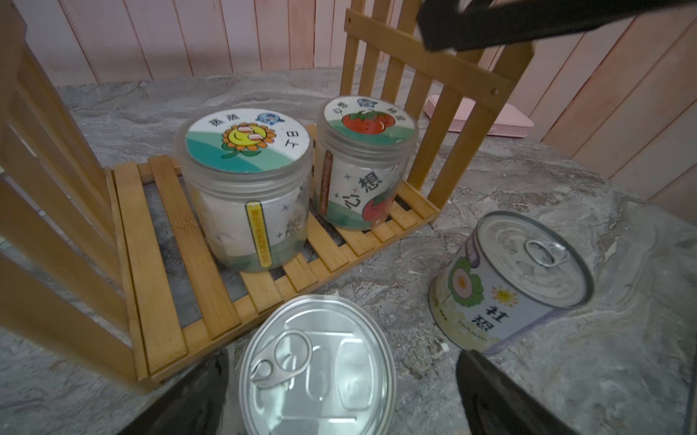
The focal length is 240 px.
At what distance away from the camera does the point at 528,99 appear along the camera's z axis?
1.765 ft

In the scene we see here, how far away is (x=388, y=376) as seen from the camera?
0.122m

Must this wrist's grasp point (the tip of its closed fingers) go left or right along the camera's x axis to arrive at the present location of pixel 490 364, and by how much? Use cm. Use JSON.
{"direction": "right", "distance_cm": 5.0}

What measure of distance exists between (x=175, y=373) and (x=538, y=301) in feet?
0.727

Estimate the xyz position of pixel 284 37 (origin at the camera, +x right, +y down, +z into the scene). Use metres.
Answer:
(-0.124, -0.368, 0.518)

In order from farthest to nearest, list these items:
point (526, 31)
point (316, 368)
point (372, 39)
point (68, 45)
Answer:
point (68, 45)
point (372, 39)
point (316, 368)
point (526, 31)

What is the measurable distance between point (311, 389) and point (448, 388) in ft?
0.387

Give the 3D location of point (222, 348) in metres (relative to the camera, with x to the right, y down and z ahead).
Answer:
(-0.081, 0.079, 0.164)

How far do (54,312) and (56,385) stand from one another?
10.0 centimetres

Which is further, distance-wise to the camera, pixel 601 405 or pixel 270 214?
pixel 601 405

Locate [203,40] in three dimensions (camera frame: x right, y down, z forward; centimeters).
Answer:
(-25.3, -31.2, 44.6)

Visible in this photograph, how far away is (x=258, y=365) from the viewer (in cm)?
11.6

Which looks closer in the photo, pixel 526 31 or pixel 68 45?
pixel 526 31

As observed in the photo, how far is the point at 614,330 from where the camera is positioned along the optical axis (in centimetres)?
23.1

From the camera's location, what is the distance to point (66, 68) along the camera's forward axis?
14.75 inches

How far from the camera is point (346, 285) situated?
0.703ft

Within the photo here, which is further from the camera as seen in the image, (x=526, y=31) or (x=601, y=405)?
(x=601, y=405)

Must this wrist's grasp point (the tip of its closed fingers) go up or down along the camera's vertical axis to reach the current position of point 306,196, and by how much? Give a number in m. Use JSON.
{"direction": "up", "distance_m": 0.067}

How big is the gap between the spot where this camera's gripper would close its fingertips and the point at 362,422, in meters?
0.038

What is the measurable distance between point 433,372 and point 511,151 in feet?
1.367

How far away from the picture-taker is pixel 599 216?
13.85 inches

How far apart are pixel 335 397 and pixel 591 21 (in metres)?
0.155

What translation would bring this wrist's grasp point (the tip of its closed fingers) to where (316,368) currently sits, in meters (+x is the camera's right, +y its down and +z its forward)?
(-0.013, 0.016, 0.023)

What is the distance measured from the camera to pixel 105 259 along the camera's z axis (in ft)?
0.511

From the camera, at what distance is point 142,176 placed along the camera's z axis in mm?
245

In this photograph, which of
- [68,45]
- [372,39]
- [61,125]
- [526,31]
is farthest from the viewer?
[68,45]

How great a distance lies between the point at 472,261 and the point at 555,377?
12.3 centimetres
